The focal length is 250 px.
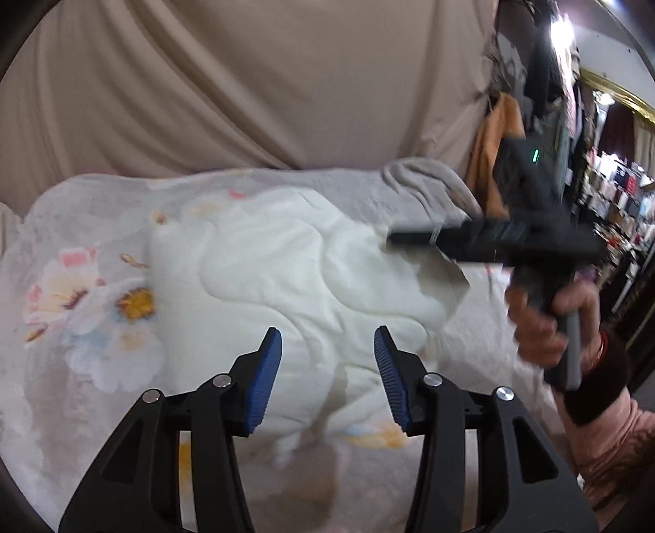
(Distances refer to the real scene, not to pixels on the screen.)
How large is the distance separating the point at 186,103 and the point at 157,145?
10.7 centimetres

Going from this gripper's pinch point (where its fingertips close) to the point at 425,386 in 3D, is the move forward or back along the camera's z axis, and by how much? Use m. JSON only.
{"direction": "back", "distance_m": 0.062}

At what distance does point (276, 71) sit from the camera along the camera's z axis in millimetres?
400

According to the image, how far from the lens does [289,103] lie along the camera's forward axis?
1.553 ft

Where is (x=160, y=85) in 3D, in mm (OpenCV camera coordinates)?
(-308, -336, 295)

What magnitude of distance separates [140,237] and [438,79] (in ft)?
2.745

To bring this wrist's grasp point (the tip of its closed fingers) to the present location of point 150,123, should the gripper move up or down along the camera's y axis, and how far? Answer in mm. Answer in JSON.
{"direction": "up", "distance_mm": 318}

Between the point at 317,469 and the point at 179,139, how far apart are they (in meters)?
0.587

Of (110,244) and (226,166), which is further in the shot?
(226,166)

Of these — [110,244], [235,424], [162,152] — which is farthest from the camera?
[162,152]

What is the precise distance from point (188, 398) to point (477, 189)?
0.900 metres

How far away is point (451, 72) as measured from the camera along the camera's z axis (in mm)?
525

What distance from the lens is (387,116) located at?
58.4 centimetres

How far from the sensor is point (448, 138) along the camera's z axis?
0.652m

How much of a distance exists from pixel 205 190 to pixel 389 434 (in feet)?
1.735

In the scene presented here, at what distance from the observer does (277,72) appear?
40.2cm

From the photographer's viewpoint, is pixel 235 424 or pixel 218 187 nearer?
pixel 235 424

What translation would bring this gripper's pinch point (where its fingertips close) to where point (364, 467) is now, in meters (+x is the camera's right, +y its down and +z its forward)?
(0.036, 0.151, 0.048)

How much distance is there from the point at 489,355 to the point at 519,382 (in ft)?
0.259

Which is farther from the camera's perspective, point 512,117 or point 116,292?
point 512,117

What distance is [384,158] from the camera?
2.251ft

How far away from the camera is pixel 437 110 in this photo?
0.596 meters

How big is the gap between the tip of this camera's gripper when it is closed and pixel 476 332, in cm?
35.9

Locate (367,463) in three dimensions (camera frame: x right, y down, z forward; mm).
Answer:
(38, 184, 182)

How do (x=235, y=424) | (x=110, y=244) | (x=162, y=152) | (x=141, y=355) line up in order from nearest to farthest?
1. (x=235, y=424)
2. (x=141, y=355)
3. (x=110, y=244)
4. (x=162, y=152)

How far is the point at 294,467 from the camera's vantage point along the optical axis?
17.1cm

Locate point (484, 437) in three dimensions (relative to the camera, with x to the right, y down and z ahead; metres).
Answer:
(0.048, 0.052, 0.053)
